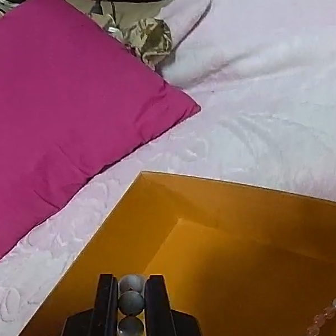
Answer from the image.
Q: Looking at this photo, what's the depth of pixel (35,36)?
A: I'd estimate 48.3cm.
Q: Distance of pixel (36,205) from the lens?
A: The depth is 42.9cm.
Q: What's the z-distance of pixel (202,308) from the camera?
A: Approximately 22.2cm.
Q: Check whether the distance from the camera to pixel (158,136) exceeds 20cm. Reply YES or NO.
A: YES
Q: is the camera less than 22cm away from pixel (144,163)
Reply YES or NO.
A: NO
